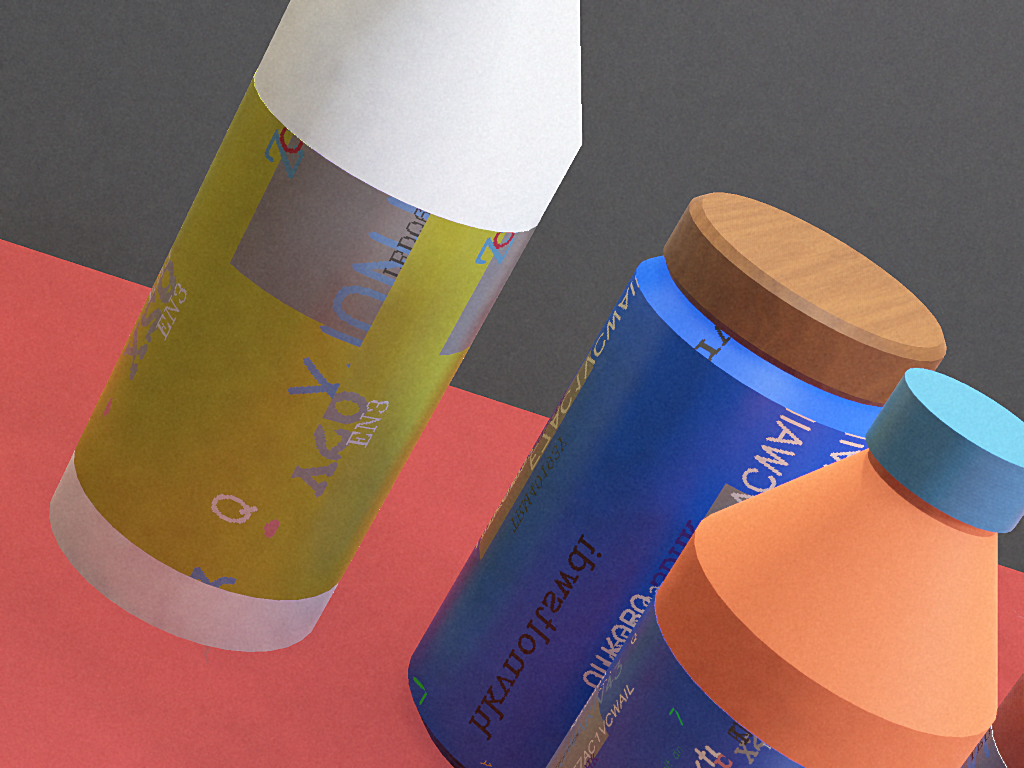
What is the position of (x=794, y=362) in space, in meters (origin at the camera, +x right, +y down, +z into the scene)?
(0.056, -0.004, 0.405)

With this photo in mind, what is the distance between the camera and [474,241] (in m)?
0.416

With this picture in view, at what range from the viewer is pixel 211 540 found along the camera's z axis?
0.437 metres

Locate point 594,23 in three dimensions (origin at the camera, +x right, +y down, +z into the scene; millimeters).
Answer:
(36, -159, 904)

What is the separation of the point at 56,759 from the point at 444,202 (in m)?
0.132

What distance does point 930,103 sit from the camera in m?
0.972

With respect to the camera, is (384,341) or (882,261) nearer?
(384,341)

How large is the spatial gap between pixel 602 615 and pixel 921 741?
0.099m

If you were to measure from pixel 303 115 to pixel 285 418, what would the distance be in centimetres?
6.4

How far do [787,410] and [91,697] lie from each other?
0.152 meters

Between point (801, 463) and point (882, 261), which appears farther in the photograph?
point (882, 261)

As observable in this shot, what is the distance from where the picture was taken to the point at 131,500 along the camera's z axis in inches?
17.31

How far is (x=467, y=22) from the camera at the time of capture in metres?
0.401

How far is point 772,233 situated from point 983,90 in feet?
1.900

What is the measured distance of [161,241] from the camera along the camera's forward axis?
903 mm

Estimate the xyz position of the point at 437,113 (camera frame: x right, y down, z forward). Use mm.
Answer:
(-15, -53, 399)

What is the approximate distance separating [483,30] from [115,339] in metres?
0.192

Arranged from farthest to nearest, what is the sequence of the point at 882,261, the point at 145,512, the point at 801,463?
the point at 882,261
the point at 145,512
the point at 801,463

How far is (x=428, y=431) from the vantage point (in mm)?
601

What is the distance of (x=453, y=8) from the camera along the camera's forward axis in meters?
0.401

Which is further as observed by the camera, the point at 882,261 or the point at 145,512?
the point at 882,261

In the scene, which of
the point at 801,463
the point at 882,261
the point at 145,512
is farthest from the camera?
the point at 882,261

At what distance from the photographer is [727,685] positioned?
1.133 feet
